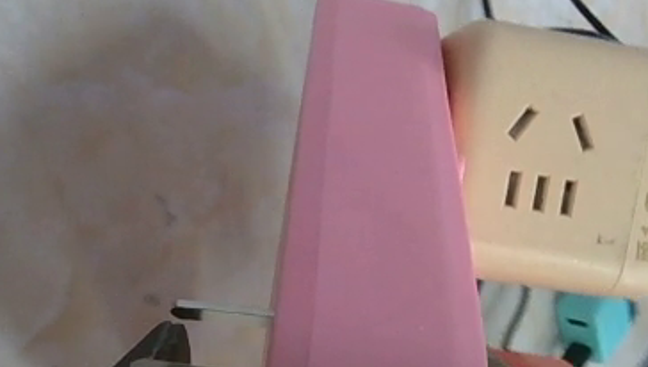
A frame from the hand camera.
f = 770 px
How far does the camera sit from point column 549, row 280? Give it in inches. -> Approximately 6.8 in
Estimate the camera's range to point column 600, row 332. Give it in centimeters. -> Approximately 40.6 cm
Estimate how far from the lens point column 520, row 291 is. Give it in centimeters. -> Approximately 38.9 cm
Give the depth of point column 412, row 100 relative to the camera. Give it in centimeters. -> Approximately 15.4 cm
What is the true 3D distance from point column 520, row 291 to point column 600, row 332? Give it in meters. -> Approximately 0.057 m
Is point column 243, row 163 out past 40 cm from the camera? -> No
